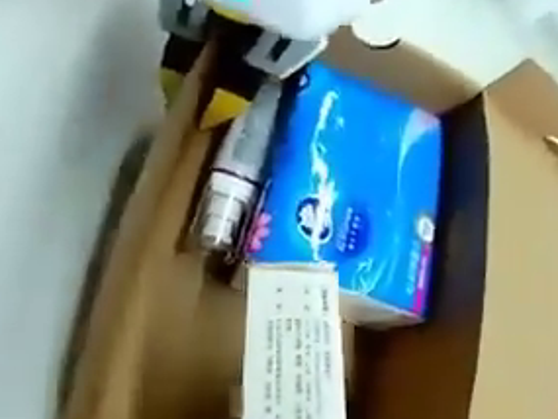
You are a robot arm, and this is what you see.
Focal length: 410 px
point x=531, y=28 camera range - 51.1 cm
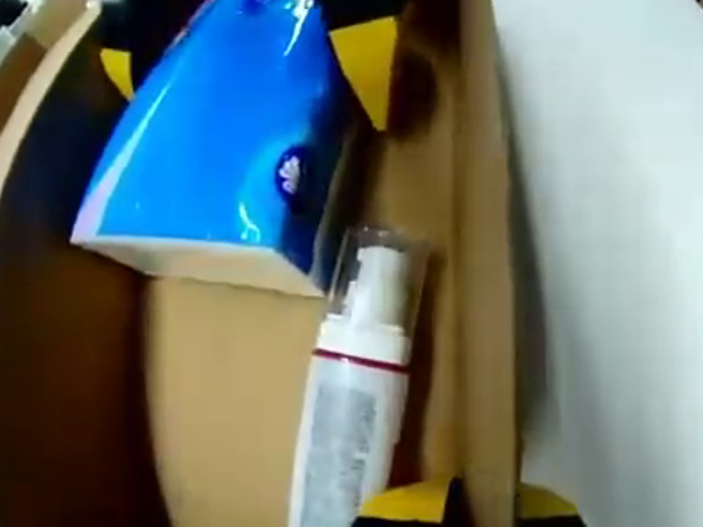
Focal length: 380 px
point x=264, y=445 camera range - 13.0 cm
